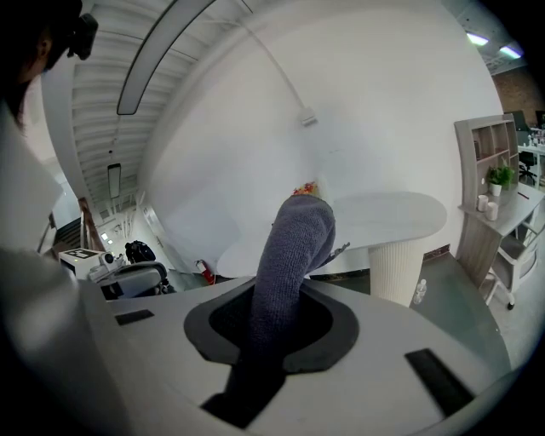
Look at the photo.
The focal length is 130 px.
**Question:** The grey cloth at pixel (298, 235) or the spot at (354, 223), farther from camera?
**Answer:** The spot at (354, 223).

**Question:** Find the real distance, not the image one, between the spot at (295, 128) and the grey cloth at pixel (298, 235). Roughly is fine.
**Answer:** 89 centimeters.

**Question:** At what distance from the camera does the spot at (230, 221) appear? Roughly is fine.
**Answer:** 131 centimeters.

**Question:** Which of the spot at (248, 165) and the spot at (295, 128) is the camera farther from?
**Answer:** The spot at (248, 165).

